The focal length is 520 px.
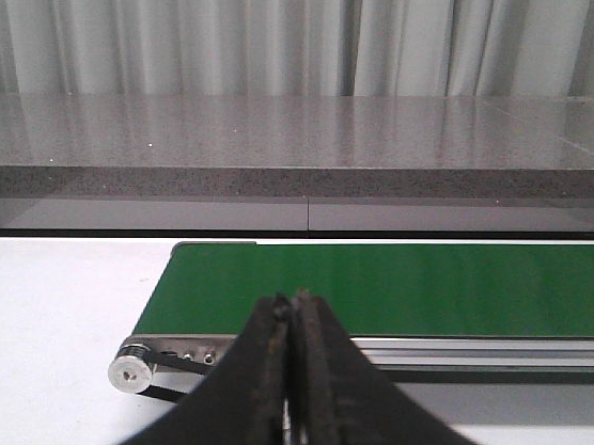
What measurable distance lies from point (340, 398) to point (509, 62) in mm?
1296

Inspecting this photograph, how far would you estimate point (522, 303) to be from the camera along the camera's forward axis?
1.295 ft

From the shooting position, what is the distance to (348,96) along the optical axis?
121.0 centimetres

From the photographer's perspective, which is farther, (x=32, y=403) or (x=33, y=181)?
(x=33, y=181)

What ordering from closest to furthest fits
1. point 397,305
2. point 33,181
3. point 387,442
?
1. point 387,442
2. point 397,305
3. point 33,181

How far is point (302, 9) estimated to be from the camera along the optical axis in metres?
1.153

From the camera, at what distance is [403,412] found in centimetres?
7.3

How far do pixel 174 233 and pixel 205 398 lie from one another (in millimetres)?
626

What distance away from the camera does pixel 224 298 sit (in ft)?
1.324

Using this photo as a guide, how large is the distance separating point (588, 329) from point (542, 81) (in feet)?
3.364

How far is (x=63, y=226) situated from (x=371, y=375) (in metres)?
0.673

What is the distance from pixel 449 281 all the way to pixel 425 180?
242 millimetres

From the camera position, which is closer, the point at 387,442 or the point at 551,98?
the point at 387,442

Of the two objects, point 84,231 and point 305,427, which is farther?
point 84,231

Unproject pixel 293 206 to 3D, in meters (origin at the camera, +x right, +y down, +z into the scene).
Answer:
(-0.005, -0.021, 0.671)

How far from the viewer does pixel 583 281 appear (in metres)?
0.426

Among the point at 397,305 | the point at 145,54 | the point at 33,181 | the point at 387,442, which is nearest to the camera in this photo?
the point at 387,442

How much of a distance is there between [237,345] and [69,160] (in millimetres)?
643

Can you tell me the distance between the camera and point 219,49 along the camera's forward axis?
3.863ft

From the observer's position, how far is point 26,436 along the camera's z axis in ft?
1.186

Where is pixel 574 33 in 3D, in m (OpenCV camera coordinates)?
(0.622, -0.425, 1.187)

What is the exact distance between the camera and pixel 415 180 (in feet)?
2.122

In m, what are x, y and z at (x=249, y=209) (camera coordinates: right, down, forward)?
(-0.061, -0.017, 0.672)
